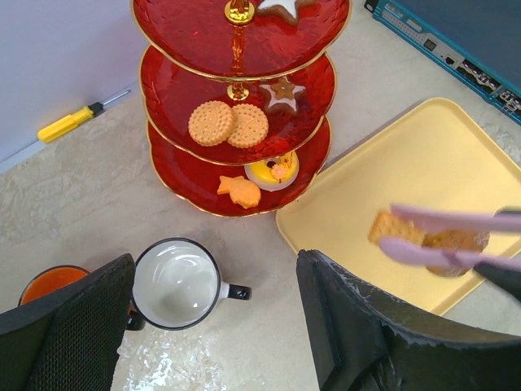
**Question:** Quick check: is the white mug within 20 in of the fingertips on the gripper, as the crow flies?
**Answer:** Yes

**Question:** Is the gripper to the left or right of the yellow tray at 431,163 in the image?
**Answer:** Left

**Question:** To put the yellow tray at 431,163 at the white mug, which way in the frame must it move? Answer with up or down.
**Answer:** Down

